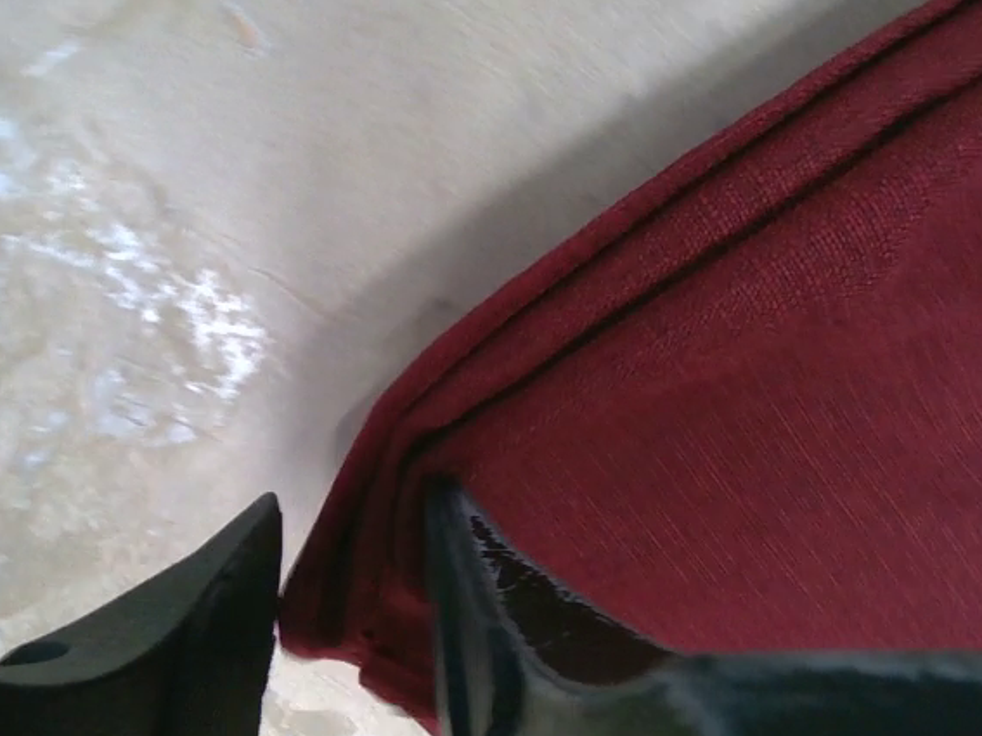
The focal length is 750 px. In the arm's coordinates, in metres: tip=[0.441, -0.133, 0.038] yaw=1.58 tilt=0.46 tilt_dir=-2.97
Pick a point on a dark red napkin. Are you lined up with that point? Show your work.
Dark red napkin: pixel (773, 413)
Going straight down, the gripper lands at: (369, 484)
Offset right in the image ≈ 0.083 m
Offset up in the image ≈ 0.015 m
Image right, in the arm's axes = (cos(yaw), sin(yaw)) = (cos(1.58), sin(1.58)) = (-0.009, 1.000)
Image up, in the arm's axes = (-sin(yaw), cos(yaw)) = (-1.000, -0.009)
Move = offset right × image right + offset up × image up = 0.083 × (-0.009, 1.000) + 0.015 × (-1.000, -0.009) = (-0.016, 0.083) m
Goal = tip + move = (0.441, -0.133) + (-0.016, 0.083) = (0.425, -0.050) m
Length of the move = √((-0.016)² + 0.083²) = 0.085 m
Lined up (within 0.02 m)? 0.085 ≥ 0.02, so no
